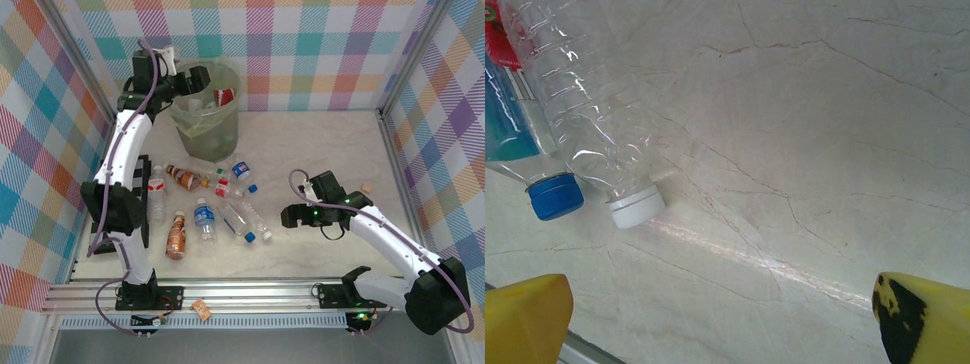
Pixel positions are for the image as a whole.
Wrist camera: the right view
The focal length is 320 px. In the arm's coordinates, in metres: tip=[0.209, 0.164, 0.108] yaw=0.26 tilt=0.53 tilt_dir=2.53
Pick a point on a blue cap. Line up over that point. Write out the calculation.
Blue cap: pixel (554, 197)
Where the gripper would land: (780, 219)
Gap right in the picture ≈ -0.135 m
Gap up in the picture ≈ 0.012 m
Picture right, in the arm's axes = (cos(yaw), sin(yaw)) = (cos(0.26), sin(0.26)) = (0.966, 0.257)
Picture up, in the arm's axes = (-sin(yaw), cos(yaw)) = (-0.257, 0.966)
Move = gap right · picture right + gap up · picture up = -0.135 · (0.966, 0.257) + 0.012 · (-0.257, 0.966) = (-0.133, -0.023) m
Target = tip + move = (0.209, 0.164) + (-0.133, -0.023) = (0.076, 0.141) m
Length of the move = √((-0.133)² + (-0.023)²) = 0.135 m
Lined up already (within 0.02 m)? 0.135 ≥ 0.02, so no
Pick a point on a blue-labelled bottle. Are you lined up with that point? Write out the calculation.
Blue-labelled bottle: pixel (492, 119)
Where the gripper would land: (780, 219)
Gap right in the picture ≈ -0.165 m
Gap up in the picture ≈ 0.061 m
Picture right, in the arm's axes = (cos(yaw), sin(yaw)) = (cos(0.26), sin(0.26)) = (0.966, 0.257)
Picture up, in the arm's axes = (-sin(yaw), cos(yaw)) = (-0.257, 0.966)
Move = gap right · picture right + gap up · picture up = -0.165 · (0.966, 0.257) + 0.061 · (-0.257, 0.966) = (-0.175, 0.017) m
Target = tip + move = (0.209, 0.164) + (-0.175, 0.017) = (0.034, 0.181) m
Length of the move = √((-0.175)² + 0.017²) = 0.176 m
Lined up (within 0.02 m)? 0.176 ≥ 0.02, so no
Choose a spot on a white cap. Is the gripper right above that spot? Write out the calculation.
White cap: pixel (637, 208)
Where the gripper would land: (780, 219)
Gap right in the picture ≈ -0.078 m
Gap up in the picture ≈ 0.007 m
Picture right, in the arm's axes = (cos(yaw), sin(yaw)) = (cos(0.26), sin(0.26)) = (0.966, 0.257)
Picture up, in the arm's axes = (-sin(yaw), cos(yaw)) = (-0.257, 0.966)
Move = gap right · picture right + gap up · picture up = -0.078 · (0.966, 0.257) + 0.007 · (-0.257, 0.966) = (-0.077, -0.013) m
Target = tip + move = (0.209, 0.164) + (-0.077, -0.013) = (0.132, 0.151) m
Length of the move = √((-0.077)² + (-0.013)²) = 0.078 m
Lined up (within 0.02 m)? 0.078 ≥ 0.02, so no
